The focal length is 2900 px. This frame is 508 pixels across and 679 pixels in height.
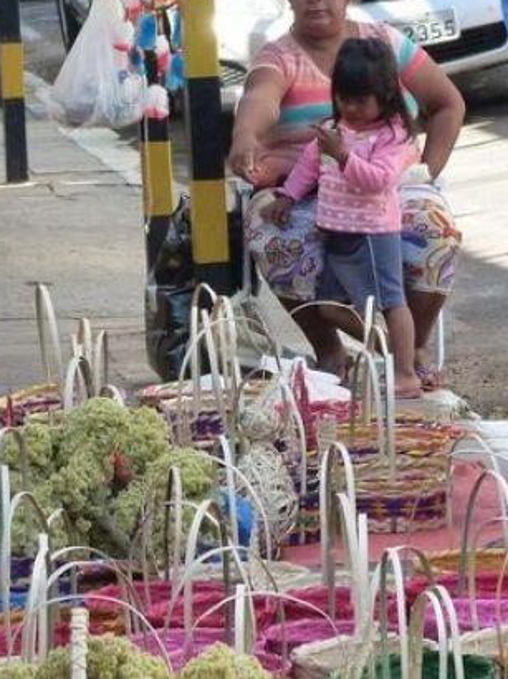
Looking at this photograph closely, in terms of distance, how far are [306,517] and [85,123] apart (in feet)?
20.1

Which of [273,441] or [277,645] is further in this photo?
[273,441]

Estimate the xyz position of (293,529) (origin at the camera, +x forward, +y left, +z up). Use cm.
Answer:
(761, -10, -50)

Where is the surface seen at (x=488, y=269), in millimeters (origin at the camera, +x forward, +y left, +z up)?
(12424, -1007, 302)

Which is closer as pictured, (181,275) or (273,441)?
(273,441)

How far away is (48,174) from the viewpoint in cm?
1586

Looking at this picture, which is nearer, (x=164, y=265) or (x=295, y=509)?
(x=295, y=509)

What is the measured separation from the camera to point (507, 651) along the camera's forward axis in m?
5.96

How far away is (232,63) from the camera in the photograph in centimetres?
1512

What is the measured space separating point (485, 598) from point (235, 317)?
2230 mm

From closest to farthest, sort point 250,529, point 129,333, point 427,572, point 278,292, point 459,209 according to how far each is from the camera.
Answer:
point 427,572 < point 250,529 < point 278,292 < point 129,333 < point 459,209

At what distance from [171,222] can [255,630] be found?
12.0ft

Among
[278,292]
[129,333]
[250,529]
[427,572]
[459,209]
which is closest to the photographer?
[427,572]

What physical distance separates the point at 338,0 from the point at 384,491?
93.1 inches

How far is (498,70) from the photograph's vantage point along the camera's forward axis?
16.8 m

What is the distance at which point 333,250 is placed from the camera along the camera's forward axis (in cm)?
913

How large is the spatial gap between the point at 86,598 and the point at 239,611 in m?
0.92

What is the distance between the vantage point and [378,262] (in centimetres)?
906

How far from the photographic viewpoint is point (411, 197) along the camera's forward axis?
9399 mm

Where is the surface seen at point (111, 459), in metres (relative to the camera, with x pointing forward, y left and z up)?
(6.91, 0.34, -0.29)

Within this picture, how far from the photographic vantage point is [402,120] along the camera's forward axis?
9120mm

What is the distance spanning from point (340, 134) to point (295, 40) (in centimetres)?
62

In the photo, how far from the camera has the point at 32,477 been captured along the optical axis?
6939 mm
